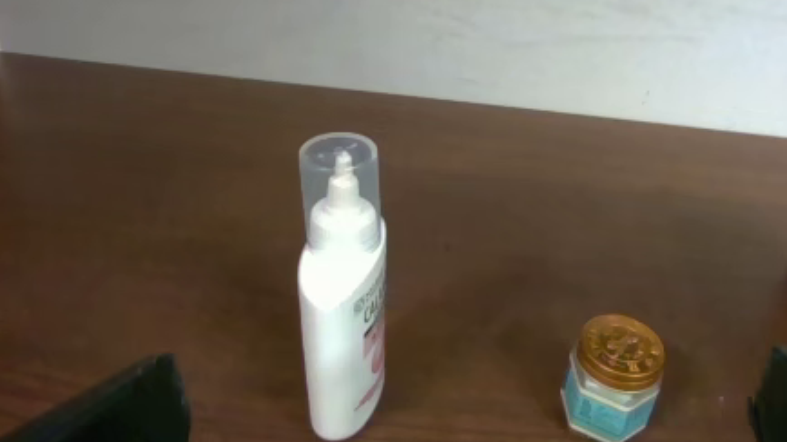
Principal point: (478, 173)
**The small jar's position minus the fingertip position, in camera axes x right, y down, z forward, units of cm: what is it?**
6.2, 6.5, 17.1

